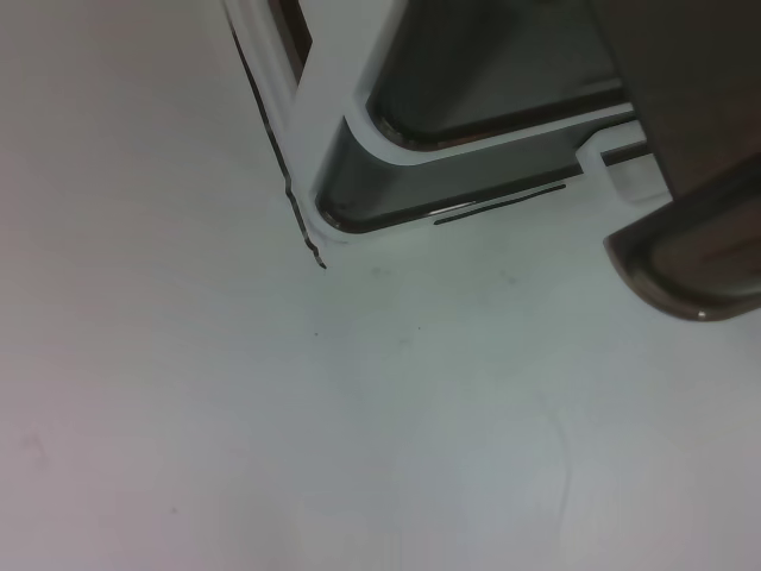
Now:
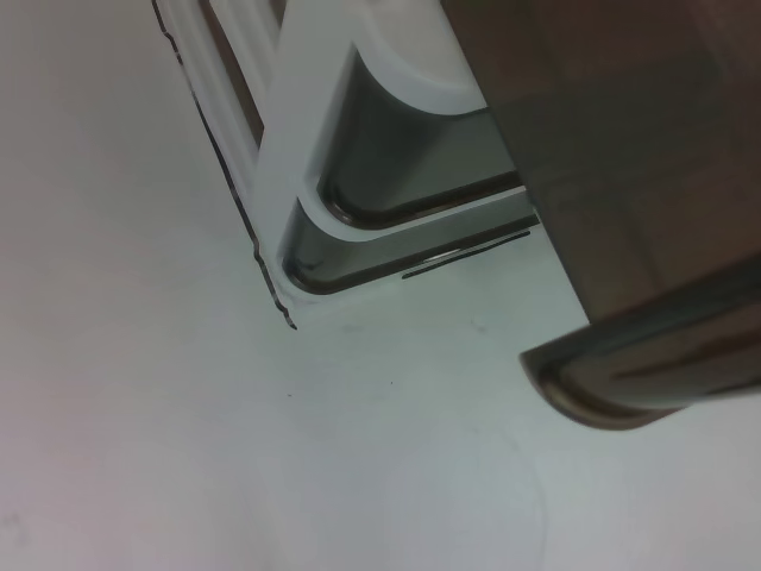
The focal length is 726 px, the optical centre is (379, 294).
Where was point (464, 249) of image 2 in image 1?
[499, 196]
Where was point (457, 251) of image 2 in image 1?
[492, 199]
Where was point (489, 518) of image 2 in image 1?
[511, 470]
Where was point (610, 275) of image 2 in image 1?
[701, 167]
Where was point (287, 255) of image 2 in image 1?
[321, 189]
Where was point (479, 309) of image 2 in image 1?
[511, 260]
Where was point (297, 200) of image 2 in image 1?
[343, 120]
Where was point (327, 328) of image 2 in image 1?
[356, 270]
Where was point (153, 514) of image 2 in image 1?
[173, 446]
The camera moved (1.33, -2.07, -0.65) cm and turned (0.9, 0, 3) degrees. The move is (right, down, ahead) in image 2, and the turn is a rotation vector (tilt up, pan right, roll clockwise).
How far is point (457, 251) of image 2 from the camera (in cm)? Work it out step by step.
Match in image 1: (492, 199)
Lens distortion: small
Corrected for the turn = (492, 199) rotated by (-0.9, 0, -3) degrees = (487, 205)
Disparity in y = 205 − 251 = -46 px
Pixels from centre = 205 − 294 = -89 px
Depth = (focal length × move down − pixels from centre × move ahead) / disparity = (726 × (-2.07) − (-89) × (-0.65)) / (-46) = (-1502.82 − 57.85) / (-46) = -1560.67 / (-46) = 33.9 cm
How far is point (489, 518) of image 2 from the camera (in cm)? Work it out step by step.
Match in image 1: (511, 470)
Lens distortion: small
Corrected for the turn = (511, 470) rotated by (-0.9, 0, -3) degrees = (521, 475)
Disparity in y = 475 − 518 = -43 px
Pixels from centre = 475 − 294 = 181 px
Depth = (focal length × move down − pixels from centre × move ahead) / disparity = (726 × (-2.07) − 181 × (-0.65)) / (-43) = (-1502.82 − (-117.65)) / (-43) = -1385.17 / (-43) = 32.2 cm
